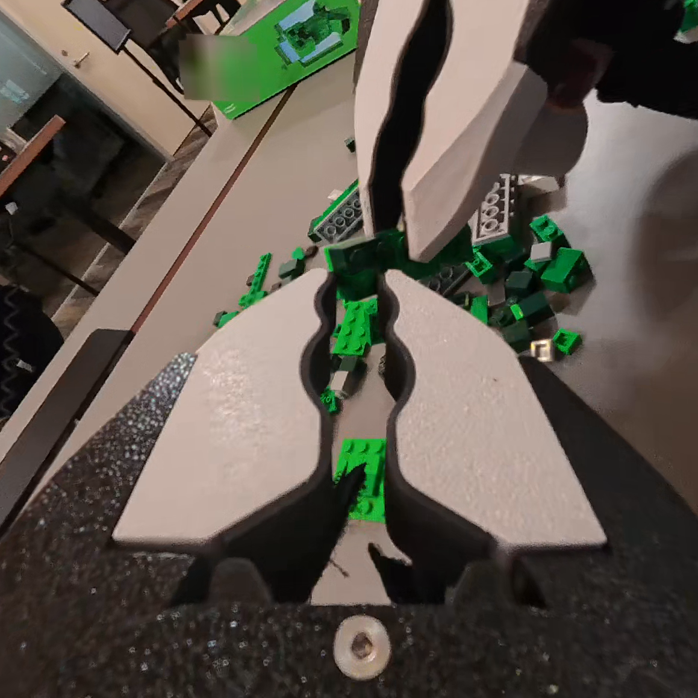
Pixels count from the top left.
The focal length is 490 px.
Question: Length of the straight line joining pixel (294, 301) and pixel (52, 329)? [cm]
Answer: Around 198.2cm, point to point.

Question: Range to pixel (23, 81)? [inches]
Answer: Looks like 128.9in.

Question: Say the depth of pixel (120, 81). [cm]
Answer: 369.8cm.

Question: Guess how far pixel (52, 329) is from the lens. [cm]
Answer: The camera is 178.2cm from pixel (52, 329).

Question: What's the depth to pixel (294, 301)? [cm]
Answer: Roughly 11.2cm from the viewpoint.

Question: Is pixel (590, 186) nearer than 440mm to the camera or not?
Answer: yes

